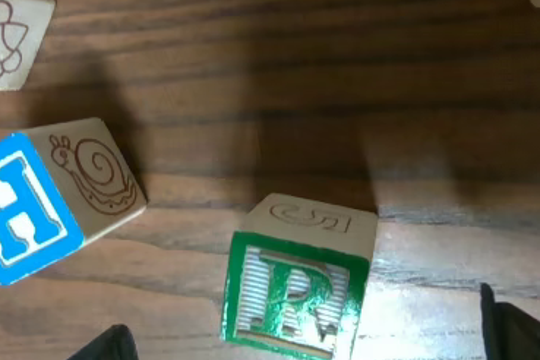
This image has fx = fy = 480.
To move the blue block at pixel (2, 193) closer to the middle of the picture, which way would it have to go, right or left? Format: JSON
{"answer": "right"}

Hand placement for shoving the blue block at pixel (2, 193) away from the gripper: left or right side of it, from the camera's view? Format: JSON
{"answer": "right"}

